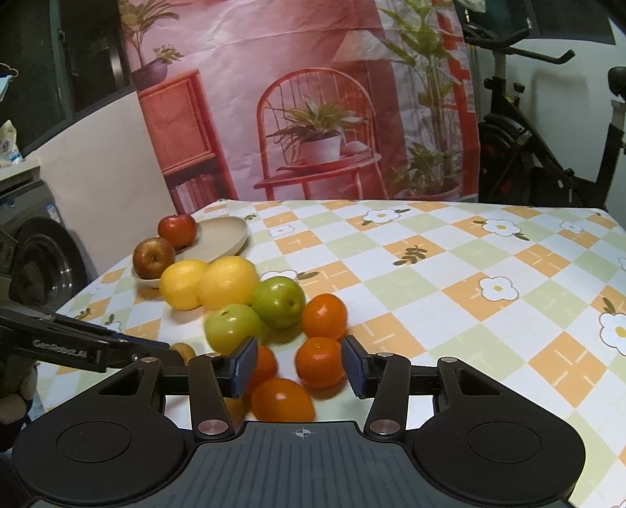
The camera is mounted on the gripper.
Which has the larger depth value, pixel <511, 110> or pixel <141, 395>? pixel <511, 110>
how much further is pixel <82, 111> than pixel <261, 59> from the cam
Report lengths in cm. 20.0 cm
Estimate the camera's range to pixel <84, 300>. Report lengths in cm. 41.1 cm
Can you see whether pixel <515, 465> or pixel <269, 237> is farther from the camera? pixel <269, 237>
